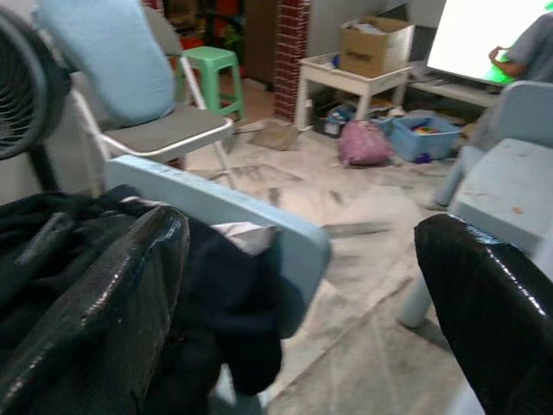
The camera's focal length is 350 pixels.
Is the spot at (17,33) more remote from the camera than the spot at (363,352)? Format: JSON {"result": false}
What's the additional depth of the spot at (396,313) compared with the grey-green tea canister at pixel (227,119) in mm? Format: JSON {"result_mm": null}
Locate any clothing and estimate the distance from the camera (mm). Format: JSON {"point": [52, 251], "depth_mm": 348}
